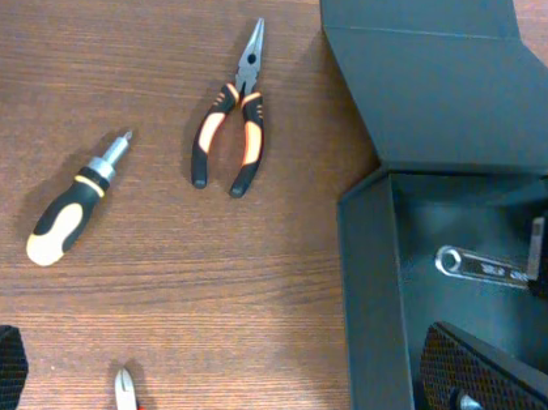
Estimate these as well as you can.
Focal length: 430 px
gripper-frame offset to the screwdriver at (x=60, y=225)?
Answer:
left by 11.2 centimeters, then down by 7.2 centimeters, then forward by 18.1 centimeters
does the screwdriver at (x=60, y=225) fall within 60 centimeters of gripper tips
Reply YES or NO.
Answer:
YES
